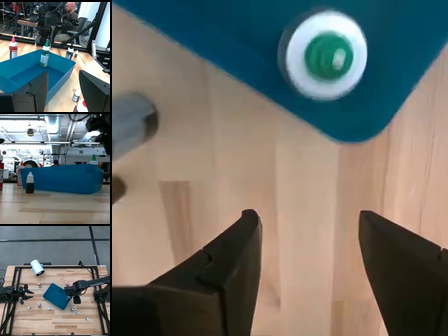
[request] What left/right and up/down correction puts the green cap at (323, 54) dead ahead of the jaws? Answer in a sentence.
[reply] To face the green cap at (323, 54) head-on, the hand should translate 0.1 inches right and 2.2 inches up.
[request] In the approach direction, what's the distance between the fingertips and the green cap at (323, 54)? Answer in a sentence.
[reply] The along-axis distance from the fingertips to the green cap at (323, 54) works out to 0.4 inches.
